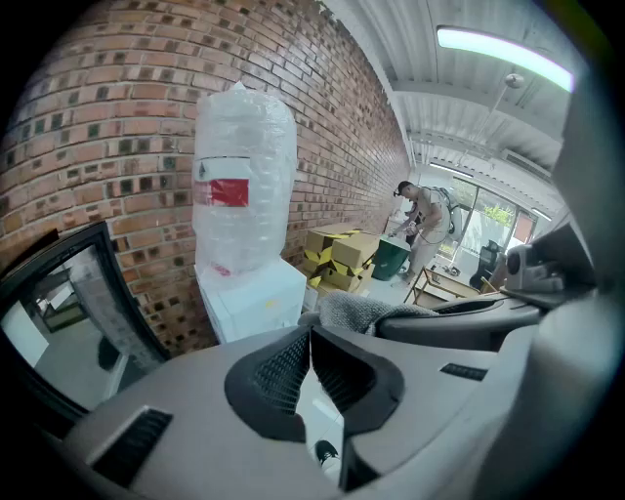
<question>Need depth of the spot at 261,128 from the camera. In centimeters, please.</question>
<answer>Estimated at 24.4 centimeters.</answer>
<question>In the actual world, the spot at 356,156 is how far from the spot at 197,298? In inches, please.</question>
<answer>Around 53.9 inches.</answer>
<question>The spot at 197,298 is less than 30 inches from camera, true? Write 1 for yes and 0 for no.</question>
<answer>1</answer>
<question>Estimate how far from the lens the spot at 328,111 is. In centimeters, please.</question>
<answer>69.7 centimeters.</answer>
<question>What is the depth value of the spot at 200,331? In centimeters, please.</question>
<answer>That's 52.6 centimeters.</answer>
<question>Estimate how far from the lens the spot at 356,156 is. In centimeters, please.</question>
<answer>Its depth is about 105.4 centimeters.</answer>
